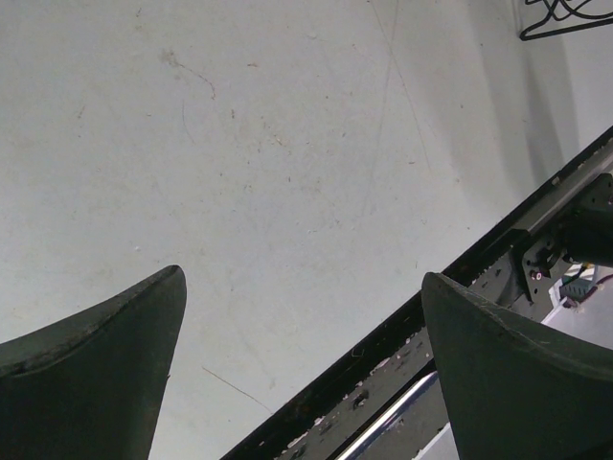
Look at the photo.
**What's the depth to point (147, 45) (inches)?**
~9.9 in

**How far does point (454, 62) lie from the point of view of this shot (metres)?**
~0.378 m

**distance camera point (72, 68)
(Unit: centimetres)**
~23.4 cm

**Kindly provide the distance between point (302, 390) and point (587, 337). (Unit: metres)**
~0.438 m

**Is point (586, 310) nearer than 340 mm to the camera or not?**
no

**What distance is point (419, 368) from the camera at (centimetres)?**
~40.4 cm

